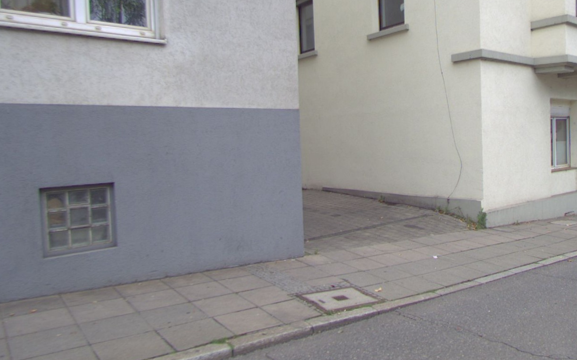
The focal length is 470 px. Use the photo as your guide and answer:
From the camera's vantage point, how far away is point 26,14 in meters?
5.12

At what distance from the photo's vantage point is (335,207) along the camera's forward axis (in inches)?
442

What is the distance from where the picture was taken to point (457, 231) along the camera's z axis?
8897 mm

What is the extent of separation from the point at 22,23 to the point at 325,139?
32.8 feet

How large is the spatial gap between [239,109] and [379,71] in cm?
679

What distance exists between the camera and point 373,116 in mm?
12451

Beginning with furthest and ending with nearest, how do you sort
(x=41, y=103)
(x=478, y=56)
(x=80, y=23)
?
(x=478, y=56), (x=80, y=23), (x=41, y=103)

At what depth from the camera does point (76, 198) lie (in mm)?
5446

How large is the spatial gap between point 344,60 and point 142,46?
27.9 ft

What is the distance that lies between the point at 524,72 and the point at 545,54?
2.14 feet

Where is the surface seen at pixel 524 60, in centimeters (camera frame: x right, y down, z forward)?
(554, -270, 1029)

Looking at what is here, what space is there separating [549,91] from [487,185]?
3.52m

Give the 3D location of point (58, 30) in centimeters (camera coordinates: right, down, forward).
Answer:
(-236, -150, 512)

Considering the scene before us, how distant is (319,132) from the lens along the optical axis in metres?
14.5

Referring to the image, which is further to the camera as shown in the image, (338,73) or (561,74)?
(338,73)

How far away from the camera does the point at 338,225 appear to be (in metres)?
9.30

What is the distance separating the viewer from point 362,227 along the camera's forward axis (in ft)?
30.0

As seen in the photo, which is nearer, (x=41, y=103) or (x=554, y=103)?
(x=41, y=103)

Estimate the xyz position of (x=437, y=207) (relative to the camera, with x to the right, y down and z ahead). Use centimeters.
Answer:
(350, 64, 1068)

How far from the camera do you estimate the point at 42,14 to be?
523 cm

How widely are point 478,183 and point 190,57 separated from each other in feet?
22.4

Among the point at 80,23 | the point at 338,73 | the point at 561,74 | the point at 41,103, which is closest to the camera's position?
the point at 41,103

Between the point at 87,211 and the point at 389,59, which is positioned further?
the point at 389,59
